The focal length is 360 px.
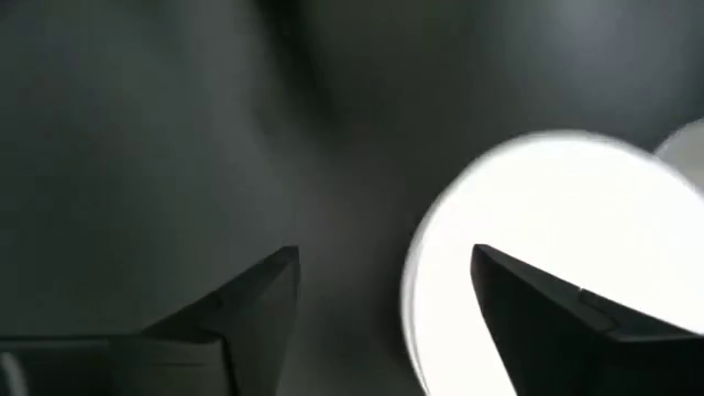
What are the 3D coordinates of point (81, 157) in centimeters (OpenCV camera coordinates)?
(-21.9, -3.5, 28.2)

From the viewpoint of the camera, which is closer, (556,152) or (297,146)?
(556,152)

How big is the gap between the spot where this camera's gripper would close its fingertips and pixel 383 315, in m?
0.160

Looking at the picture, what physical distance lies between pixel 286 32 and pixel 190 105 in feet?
0.352

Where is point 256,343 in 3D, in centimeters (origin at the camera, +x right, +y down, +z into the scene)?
(-2.0, 2.9, 7.2)

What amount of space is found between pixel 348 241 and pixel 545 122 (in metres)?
0.197

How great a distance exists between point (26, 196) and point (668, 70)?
0.553m

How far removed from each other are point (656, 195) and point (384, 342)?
7.08 inches

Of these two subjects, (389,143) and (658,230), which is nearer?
(658,230)

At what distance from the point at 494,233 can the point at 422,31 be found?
9.26 inches

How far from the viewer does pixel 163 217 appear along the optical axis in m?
0.271

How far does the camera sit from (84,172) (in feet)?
0.917

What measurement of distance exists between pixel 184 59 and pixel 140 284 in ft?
0.630

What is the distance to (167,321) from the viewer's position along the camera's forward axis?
0.205ft

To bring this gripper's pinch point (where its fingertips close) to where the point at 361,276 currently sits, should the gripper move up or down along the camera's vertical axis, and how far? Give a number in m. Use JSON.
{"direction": "down", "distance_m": 0.037}

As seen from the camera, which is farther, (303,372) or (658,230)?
(303,372)

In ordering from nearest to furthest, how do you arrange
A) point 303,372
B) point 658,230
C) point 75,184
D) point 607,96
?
1. point 658,230
2. point 303,372
3. point 75,184
4. point 607,96

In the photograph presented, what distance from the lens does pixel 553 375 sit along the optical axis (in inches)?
2.75

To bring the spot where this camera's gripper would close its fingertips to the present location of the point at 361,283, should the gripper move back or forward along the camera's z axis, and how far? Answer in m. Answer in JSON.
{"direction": "forward", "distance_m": 0.152}

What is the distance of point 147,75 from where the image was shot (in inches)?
12.00

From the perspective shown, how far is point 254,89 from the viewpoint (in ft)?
0.996

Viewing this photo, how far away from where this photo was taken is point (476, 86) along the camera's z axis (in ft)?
1.020

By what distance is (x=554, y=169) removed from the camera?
0.541 ft

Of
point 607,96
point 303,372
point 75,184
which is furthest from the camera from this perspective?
point 607,96

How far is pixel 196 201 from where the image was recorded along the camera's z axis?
10.83 inches

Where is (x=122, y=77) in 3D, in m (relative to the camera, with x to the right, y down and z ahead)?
(-0.200, -0.107, 0.303)

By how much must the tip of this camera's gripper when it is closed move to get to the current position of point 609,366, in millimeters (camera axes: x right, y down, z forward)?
(31, 7, -53)
